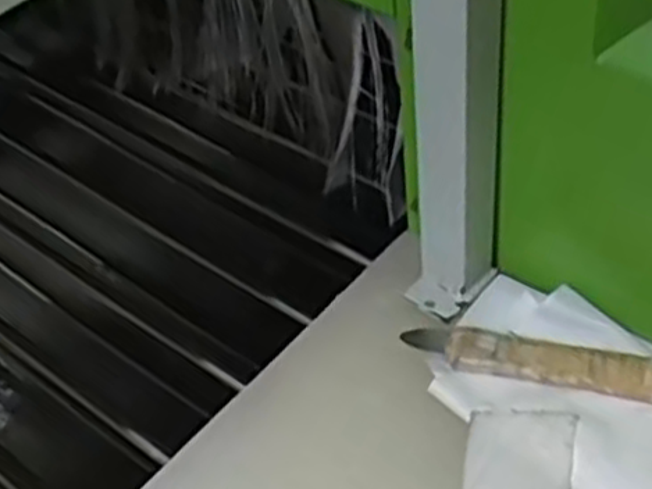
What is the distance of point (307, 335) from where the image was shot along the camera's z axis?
53.5 cm

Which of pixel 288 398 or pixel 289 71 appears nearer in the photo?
pixel 288 398

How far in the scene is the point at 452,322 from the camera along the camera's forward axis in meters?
0.531

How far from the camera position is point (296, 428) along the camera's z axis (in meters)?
0.482

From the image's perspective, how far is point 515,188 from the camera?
0.514 metres

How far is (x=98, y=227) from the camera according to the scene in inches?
37.19

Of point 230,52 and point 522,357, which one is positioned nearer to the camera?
point 522,357

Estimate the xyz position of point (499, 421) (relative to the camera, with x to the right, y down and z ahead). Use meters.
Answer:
(0.087, 0.089, 0.473)

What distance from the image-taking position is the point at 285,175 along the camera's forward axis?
2.120ft

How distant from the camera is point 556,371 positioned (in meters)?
0.488

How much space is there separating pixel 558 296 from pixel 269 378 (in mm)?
163

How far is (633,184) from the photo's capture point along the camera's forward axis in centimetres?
45.8

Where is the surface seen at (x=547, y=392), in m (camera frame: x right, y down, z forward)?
(0.113, 0.076, 0.481)

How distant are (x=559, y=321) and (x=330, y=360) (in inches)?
4.97

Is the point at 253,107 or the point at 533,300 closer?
the point at 533,300

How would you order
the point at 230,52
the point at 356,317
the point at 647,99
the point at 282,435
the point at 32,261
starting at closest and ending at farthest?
1. the point at 647,99
2. the point at 282,435
3. the point at 356,317
4. the point at 230,52
5. the point at 32,261

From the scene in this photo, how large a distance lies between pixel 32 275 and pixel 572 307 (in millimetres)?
614

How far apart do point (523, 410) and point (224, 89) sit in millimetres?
292

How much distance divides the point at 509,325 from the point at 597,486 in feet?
0.341

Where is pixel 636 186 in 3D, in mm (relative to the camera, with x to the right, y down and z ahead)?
(152, -28, 459)

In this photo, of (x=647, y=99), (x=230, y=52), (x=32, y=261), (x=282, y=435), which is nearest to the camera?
(x=647, y=99)

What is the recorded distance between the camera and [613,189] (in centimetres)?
46.8

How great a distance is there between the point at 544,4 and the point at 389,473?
233 mm
